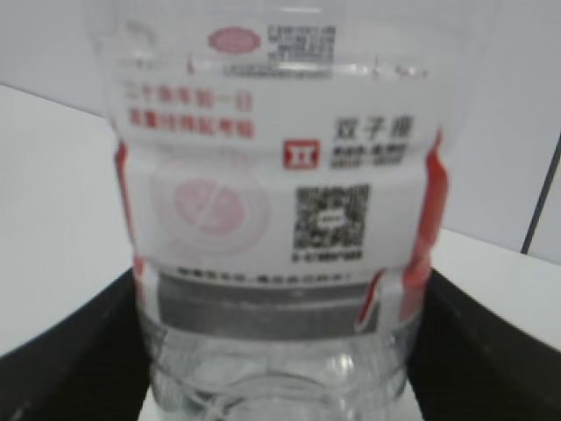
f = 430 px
1. camera to point (x=451, y=106) distance pls
(A) 17.0 cm
(B) 27.1 cm
(C) 69.1 cm
(D) 43.3 cm
(B) 27.1 cm
2. Point (x=470, y=348) to point (x=27, y=324), how far?
(A) 21.8 cm
(B) 34.9 cm
(C) 13.6 cm
(D) 8.5 cm
(A) 21.8 cm
3. Tell me the distance between point (x=530, y=62) and point (x=101, y=75).
(A) 41.6 cm
(B) 11.6 cm
(C) 78.6 cm
(D) 22.0 cm
(A) 41.6 cm
4. Distance from camera to point (x=17, y=180) minus distance to point (x=530, y=62): what is it?
(A) 12.5 cm
(B) 24.1 cm
(C) 46.3 cm
(D) 89.1 cm
(A) 12.5 cm
5. Work out whether point (x=101, y=75) or point (x=470, y=348) is the more distant one.
(A) point (x=101, y=75)
(B) point (x=470, y=348)
(A) point (x=101, y=75)
6. Estimate the real-world distance between point (x=31, y=149) and point (x=451, y=106).
(A) 19.3 cm
(B) 76.5 cm
(C) 38.4 cm
(C) 38.4 cm
